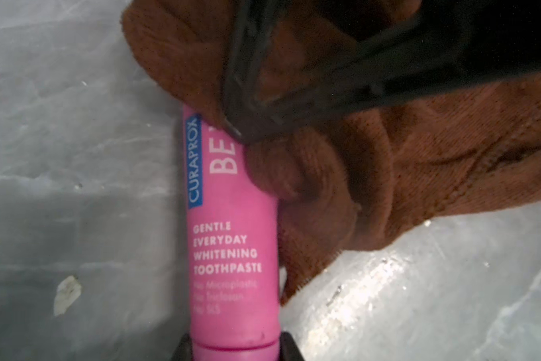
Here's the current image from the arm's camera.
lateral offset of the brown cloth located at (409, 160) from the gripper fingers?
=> Right: 0.067 meters
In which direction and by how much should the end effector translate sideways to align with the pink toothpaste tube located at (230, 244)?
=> Left: 0.004 meters
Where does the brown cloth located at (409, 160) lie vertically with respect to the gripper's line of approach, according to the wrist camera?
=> Up: 0.050 meters
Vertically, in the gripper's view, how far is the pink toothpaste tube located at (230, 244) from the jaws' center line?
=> Up: 0.036 meters
